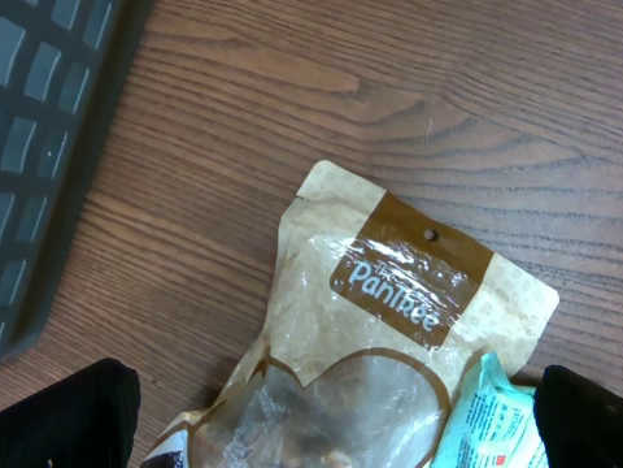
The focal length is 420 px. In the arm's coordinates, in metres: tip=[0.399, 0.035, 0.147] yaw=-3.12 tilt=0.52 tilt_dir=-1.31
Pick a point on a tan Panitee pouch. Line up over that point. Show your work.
Tan Panitee pouch: pixel (399, 299)
Where the gripper would land: (362, 310)
Error right in the image: about 0.019 m
Error up in the image: about 0.006 m
Image right, in the arm's axes = (cos(yaw), sin(yaw)) = (cos(-3.12), sin(-3.12)) = (-1.000, -0.022)
Image up, in the arm's axes = (-sin(yaw), cos(yaw)) = (0.022, -1.000)
Move = error right * image right + error up * image up = 0.019 * (-1.000, -0.022) + 0.006 * (0.022, -1.000) = (-0.019, -0.006) m
New position = tip + move = (0.399, 0.035) + (-0.019, -0.006) = (0.380, 0.029) m
Distance to move = sqrt((-0.019)^2 + (-0.006)^2) = 0.01992 m
Lined up already (within 0.02 m)? 0.01992 < 0.02, so yes
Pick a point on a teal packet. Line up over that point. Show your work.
Teal packet: pixel (491, 437)
Where the gripper would land: (362, 310)
Error right in the image: about 0.064 m
Error up in the image: about -0.059 m
Image right, in the arm's axes = (cos(yaw), sin(yaw)) = (cos(-3.12), sin(-3.12)) = (-1.000, -0.022)
Image up, in the arm's axes = (-sin(yaw), cos(yaw)) = (0.022, -1.000)
Move = error right * image right + error up * image up = 0.064 * (-1.000, -0.022) + (-0.059) * (0.022, -1.000) = (-0.065, 0.058) m
New position = tip + move = (0.399, 0.035) + (-0.065, 0.058) = (0.334, 0.093) m
Distance to move = sqrt((-0.065)^2 + 0.058^2) = 0.087 m
Lined up already (within 0.02 m)? 0.087 >= 0.02, so no
